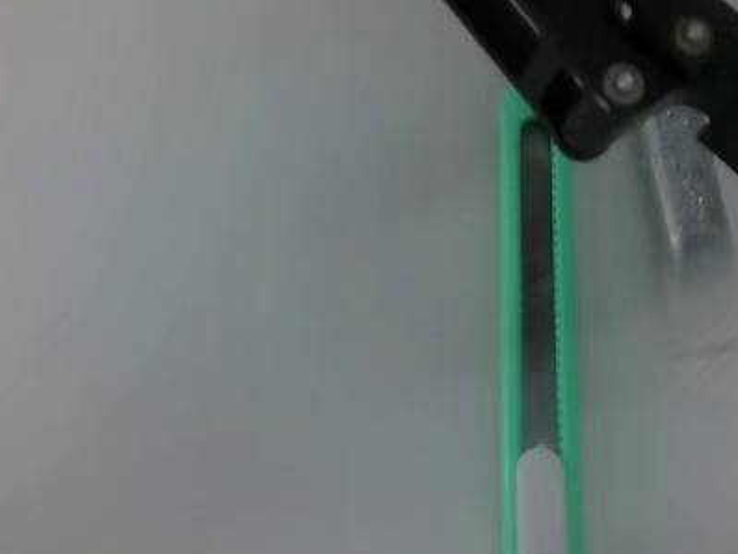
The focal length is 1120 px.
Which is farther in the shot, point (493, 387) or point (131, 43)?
point (131, 43)

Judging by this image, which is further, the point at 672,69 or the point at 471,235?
the point at 471,235

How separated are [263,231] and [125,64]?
0.173ft

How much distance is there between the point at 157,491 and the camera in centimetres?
22.6

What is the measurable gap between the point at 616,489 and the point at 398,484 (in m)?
0.04

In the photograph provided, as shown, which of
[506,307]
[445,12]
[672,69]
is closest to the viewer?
[672,69]

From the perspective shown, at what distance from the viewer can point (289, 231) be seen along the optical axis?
0.24m

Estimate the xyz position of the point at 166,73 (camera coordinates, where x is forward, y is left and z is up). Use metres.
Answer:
(0.256, 0.045, 0.045)

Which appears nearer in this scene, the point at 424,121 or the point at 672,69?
the point at 672,69

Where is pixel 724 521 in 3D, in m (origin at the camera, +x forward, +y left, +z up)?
(0.209, -0.067, -0.046)

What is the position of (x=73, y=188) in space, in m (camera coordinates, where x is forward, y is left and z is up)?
(0.249, 0.064, 0.019)

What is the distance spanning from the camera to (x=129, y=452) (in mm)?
229

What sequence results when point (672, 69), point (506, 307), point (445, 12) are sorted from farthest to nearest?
1. point (445, 12)
2. point (506, 307)
3. point (672, 69)

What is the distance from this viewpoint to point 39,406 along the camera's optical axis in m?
0.23

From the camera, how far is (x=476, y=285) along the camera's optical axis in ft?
0.76

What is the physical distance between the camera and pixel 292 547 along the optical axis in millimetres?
218

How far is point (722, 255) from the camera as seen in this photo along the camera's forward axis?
0.740 ft

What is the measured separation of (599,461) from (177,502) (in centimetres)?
8.3

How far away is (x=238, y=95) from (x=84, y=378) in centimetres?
7.0

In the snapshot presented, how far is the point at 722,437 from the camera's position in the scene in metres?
0.21

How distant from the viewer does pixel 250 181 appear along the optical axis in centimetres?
24.5

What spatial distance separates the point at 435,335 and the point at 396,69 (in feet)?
0.20

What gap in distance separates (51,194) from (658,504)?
0.14 m
